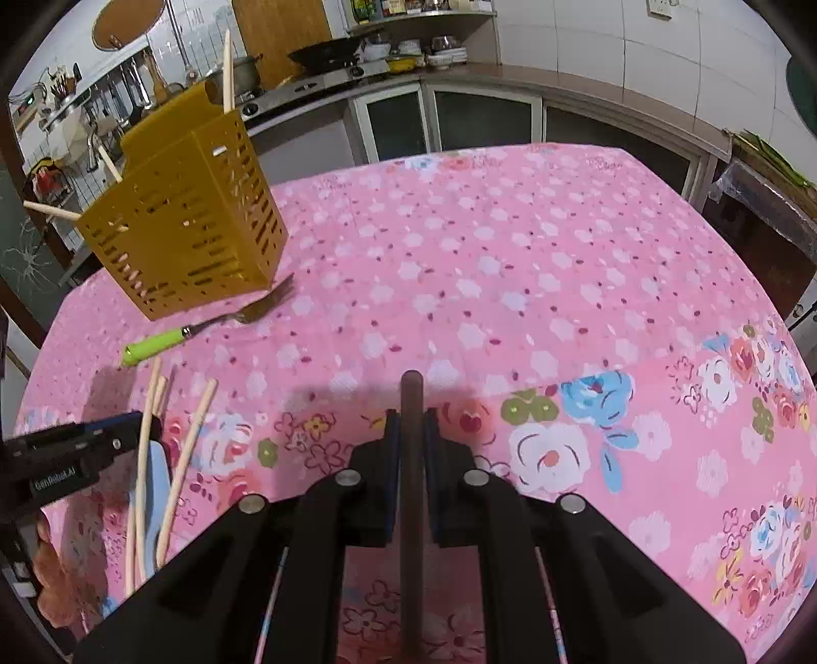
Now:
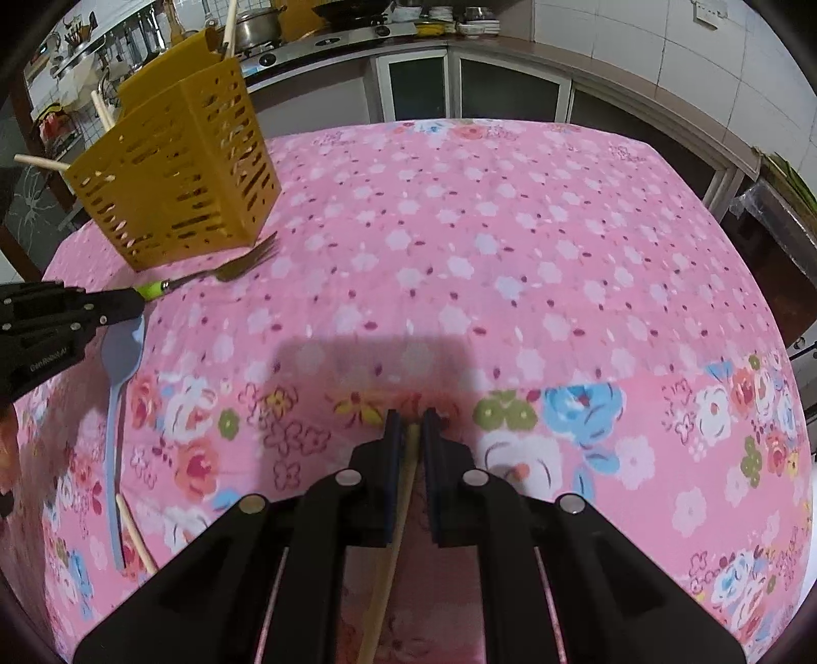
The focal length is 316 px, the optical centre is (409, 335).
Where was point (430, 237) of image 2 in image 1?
[437, 264]
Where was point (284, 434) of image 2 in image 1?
[323, 454]
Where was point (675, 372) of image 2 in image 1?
[675, 352]
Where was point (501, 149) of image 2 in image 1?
[488, 177]
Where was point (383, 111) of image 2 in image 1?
[366, 151]
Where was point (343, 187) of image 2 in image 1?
[349, 227]
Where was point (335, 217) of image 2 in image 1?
[346, 255]
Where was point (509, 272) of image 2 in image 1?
[513, 287]
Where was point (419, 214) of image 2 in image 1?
[424, 245]
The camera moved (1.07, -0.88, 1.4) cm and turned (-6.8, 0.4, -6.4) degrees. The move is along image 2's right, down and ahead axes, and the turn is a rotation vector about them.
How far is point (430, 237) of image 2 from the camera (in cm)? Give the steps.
In image 1: (437, 264)
Lens distortion: small
Corrected for the turn = (437, 264) rotated by (6.8, -0.4, 6.4) degrees = (446, 227)
Shift in x = 446 - 430 = 16 px
Pixels from centre = 446 - 409 = 37 px
Depth = (focal length * move right - pixels from centre * move ahead) / shift = (316 * 1.07 - 37 * 1.4) / 16 = (338.12 - 51.8) / 16 = 286.32 / 16 = 17.9 cm
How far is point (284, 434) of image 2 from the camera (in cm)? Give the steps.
In image 1: (323, 454)
Lens distortion: too large to triangulate
Estimated depth: about 12.6 cm
